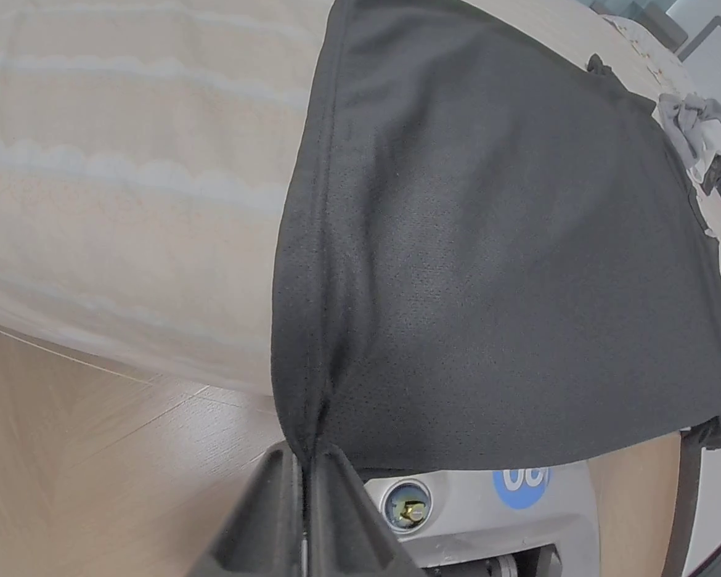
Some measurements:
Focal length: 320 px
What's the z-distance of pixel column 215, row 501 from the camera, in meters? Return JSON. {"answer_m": 0.424}
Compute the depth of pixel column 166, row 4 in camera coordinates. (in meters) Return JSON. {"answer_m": 0.164}
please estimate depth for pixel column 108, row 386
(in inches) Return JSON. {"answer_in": 17.1}
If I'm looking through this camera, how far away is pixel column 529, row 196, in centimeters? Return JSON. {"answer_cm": 20.0}
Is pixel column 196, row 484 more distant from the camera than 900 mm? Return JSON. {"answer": false}
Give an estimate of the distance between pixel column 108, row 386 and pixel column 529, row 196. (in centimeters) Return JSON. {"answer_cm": 63.2}
